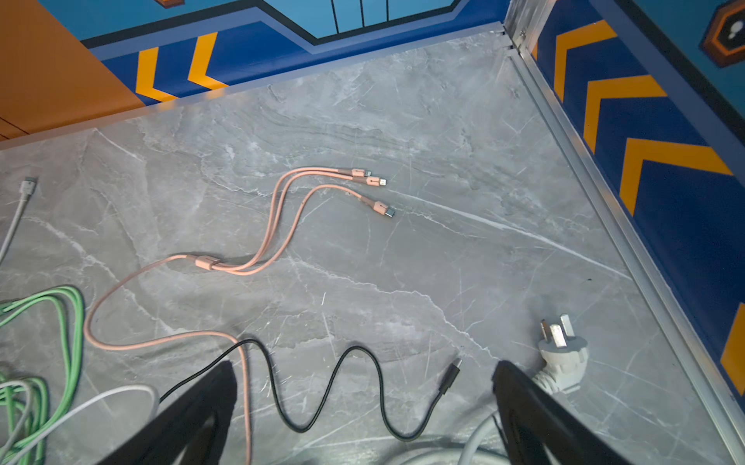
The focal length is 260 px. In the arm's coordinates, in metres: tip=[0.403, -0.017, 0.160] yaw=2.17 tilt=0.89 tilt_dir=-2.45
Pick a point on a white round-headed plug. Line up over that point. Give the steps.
White round-headed plug: at (562, 354)
Going straight down, the gripper lands at: (384, 361)
Gap right in the picture ≈ 0.132 m
Gap up in the picture ≈ 0.007 m
Picture right, in the arm's axes = (cos(yaw), sin(yaw)) = (cos(2.17), sin(2.17)) = (-0.564, 0.826)
Picture up, in the arm's axes = (-sin(yaw), cos(yaw)) = (-0.826, -0.564)
Move = gap right * picture right + gap up * picture up = 0.132 * (-0.564, 0.826) + 0.007 * (-0.826, -0.564) = (-0.080, 0.105) m
Goal = tip + move = (0.403, -0.017) + (-0.080, 0.105) = (0.323, 0.088) m
Length of the move = sqrt((-0.080)^2 + 0.105^2) = 0.132 m
Lined up before moving (within 0.02 m)? 0.132 >= 0.02, so no
